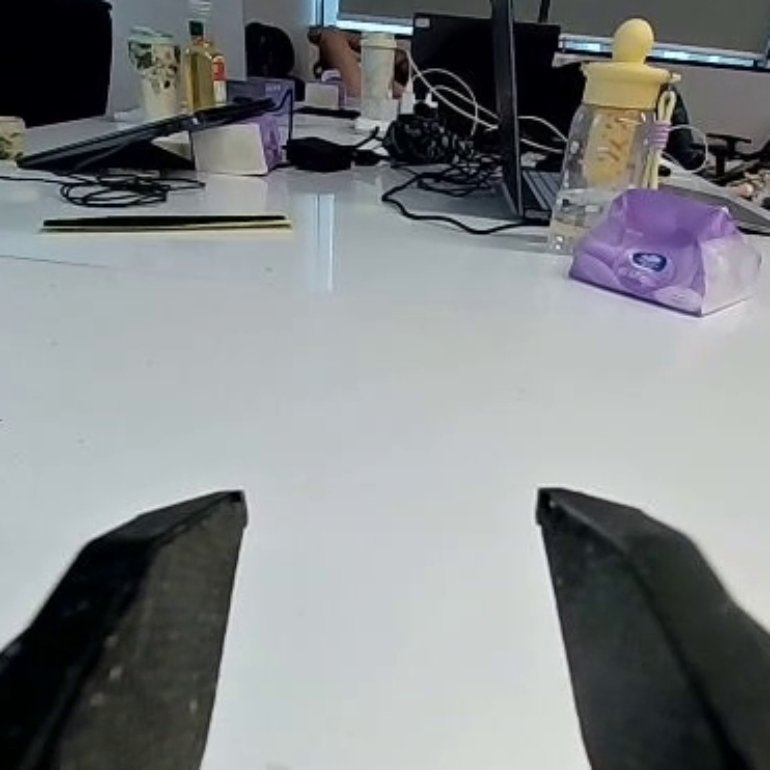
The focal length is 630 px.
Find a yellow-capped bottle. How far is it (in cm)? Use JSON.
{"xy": [617, 131], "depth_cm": 55.1}
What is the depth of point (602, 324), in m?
0.47
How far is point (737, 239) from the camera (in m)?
0.48
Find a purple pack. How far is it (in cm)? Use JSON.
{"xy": [667, 252], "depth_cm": 49.4}
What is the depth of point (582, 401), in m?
0.35
